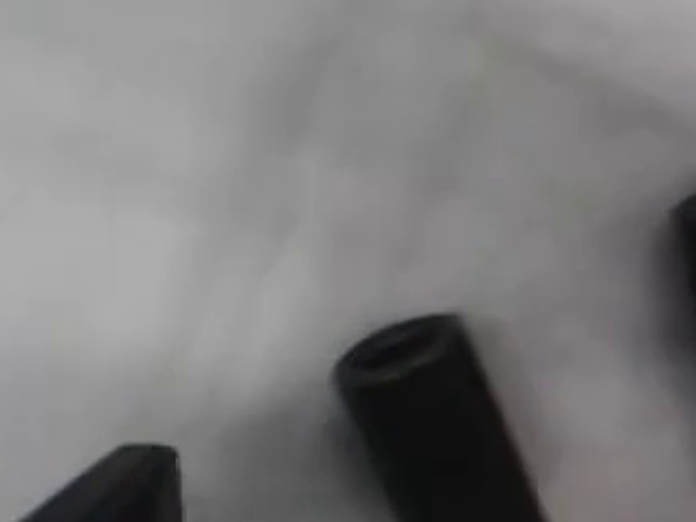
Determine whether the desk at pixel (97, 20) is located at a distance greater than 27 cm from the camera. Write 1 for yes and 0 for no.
0
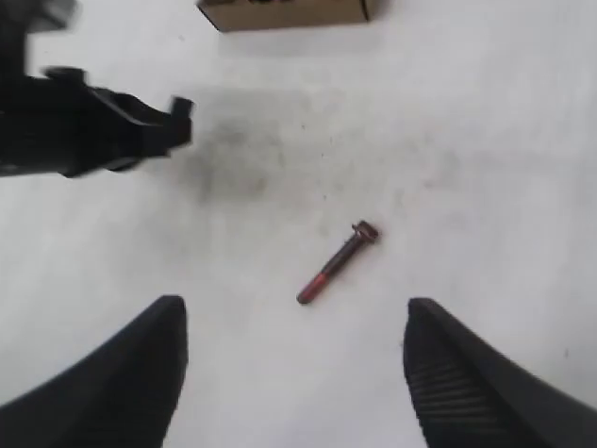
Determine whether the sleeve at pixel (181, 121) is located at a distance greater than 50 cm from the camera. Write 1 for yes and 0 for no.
0
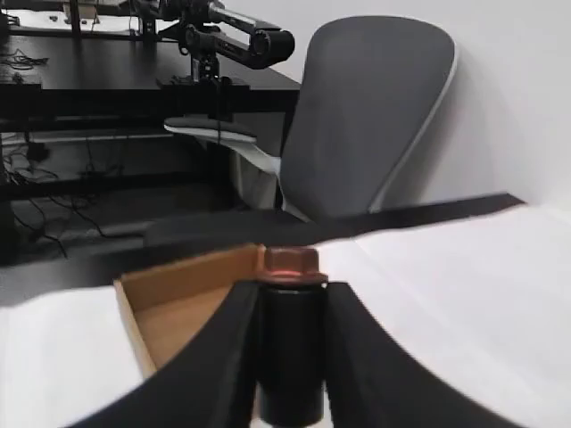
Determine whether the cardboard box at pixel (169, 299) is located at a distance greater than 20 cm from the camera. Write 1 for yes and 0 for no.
1
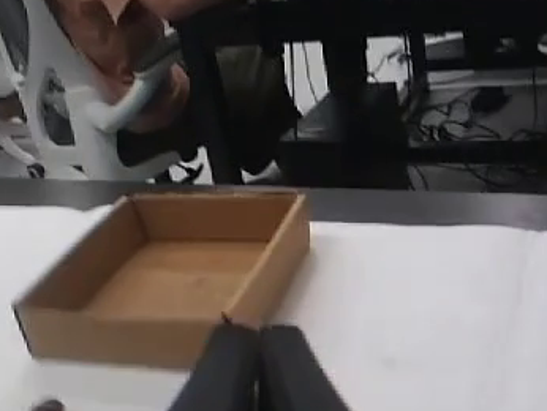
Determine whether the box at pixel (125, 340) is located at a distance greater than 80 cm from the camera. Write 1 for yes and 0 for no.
0
